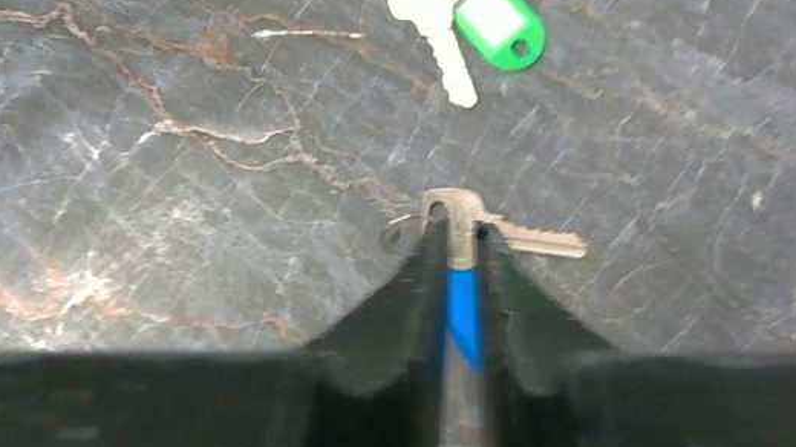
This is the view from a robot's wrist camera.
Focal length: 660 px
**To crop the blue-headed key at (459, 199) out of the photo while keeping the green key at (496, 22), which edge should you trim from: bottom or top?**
Bottom

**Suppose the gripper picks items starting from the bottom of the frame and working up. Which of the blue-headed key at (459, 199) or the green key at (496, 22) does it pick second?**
The green key

